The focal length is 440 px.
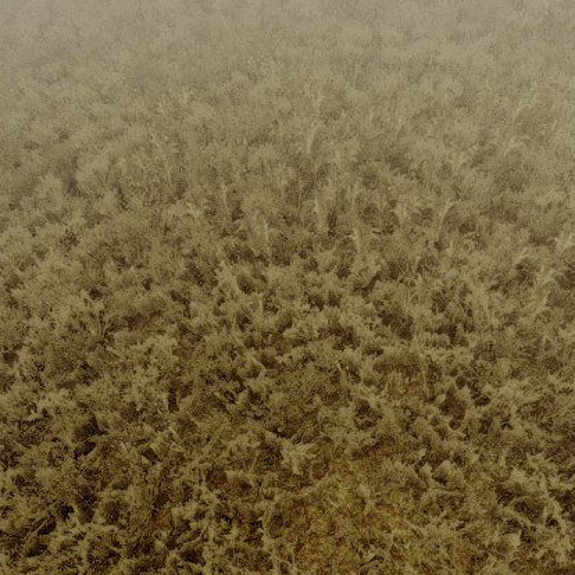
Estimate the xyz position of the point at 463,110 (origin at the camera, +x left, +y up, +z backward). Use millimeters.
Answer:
(-3105, 3056, -8208)

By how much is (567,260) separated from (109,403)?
5651 millimetres

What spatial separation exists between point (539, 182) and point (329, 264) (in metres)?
3.17

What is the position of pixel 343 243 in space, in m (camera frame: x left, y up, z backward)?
(-0.83, 0.60, -6.59)

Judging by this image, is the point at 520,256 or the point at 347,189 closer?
the point at 520,256

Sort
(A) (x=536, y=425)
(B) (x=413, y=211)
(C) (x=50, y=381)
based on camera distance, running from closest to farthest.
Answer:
(A) (x=536, y=425)
(C) (x=50, y=381)
(B) (x=413, y=211)

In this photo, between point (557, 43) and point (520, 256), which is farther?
point (557, 43)

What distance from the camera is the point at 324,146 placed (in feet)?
25.1

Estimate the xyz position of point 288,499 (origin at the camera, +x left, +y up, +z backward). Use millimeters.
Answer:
(-9, -2116, -4194)

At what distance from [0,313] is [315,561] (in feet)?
16.4

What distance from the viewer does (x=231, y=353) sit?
537 cm

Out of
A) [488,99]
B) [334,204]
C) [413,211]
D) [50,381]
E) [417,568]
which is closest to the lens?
[417,568]

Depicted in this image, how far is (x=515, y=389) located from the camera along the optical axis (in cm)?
422

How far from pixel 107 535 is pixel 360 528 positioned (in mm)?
2528

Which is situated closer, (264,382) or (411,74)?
(264,382)

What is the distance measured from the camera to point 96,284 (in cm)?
665

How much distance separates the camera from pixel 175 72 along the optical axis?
34.5 ft

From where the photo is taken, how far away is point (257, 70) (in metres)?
9.35

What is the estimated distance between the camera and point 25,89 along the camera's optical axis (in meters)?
10.1

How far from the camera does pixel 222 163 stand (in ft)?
24.4

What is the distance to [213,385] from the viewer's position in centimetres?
505

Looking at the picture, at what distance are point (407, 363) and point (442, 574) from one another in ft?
7.25

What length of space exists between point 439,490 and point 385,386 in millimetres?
1152
